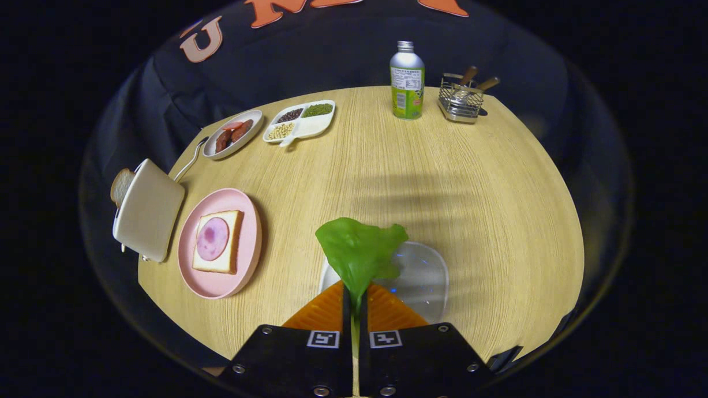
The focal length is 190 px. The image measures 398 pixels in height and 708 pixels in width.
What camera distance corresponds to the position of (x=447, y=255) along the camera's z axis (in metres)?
0.194

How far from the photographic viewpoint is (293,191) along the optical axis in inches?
11.31

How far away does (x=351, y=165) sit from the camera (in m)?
0.295

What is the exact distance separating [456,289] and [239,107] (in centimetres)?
104.5

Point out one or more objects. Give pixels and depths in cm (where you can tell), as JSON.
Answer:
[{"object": "cream toaster", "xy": [149, 211]}, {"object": "wooden table", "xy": [444, 180], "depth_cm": 25.3}, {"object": "spoon handle", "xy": [185, 169]}, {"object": "pink plate", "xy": [243, 271], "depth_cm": 19.4}, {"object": "green-labelled bottle", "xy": [407, 82], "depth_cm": 25.9}, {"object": "wire cutlery holder", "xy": [462, 99]}]

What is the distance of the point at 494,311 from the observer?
5.34 inches

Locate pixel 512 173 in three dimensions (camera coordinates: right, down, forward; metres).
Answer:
(0.269, -0.053, 0.237)

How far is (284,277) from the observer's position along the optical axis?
0.210 meters

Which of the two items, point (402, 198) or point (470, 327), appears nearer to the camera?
point (470, 327)

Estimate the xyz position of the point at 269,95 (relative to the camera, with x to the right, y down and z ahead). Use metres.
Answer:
(-0.342, -0.486, 0.604)

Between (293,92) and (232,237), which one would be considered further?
(293,92)

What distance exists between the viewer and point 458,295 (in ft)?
0.536

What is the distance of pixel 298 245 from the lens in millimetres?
233

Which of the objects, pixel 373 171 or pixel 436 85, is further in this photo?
pixel 436 85

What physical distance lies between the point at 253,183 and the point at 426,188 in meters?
0.296

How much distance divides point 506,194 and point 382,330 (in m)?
0.280

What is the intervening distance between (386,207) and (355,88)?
0.463 m

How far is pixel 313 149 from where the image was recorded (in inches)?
13.14
